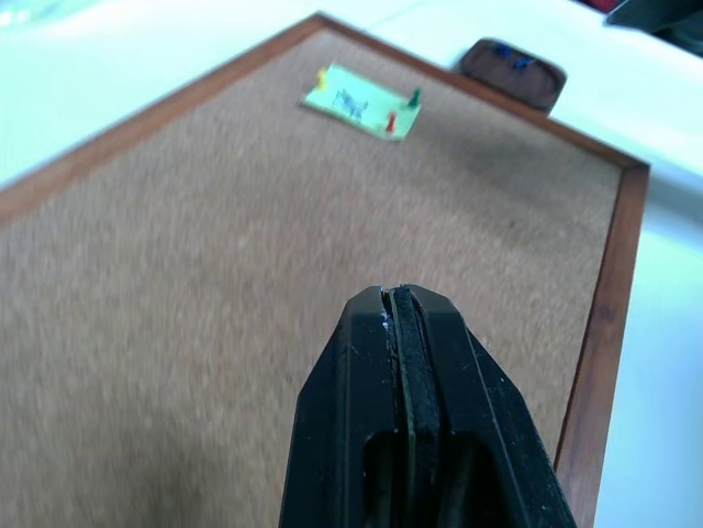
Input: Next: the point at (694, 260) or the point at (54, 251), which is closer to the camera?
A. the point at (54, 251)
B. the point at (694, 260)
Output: A.
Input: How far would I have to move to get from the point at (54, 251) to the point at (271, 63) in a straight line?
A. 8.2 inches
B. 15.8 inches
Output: A.
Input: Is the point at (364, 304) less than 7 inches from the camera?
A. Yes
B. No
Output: A.
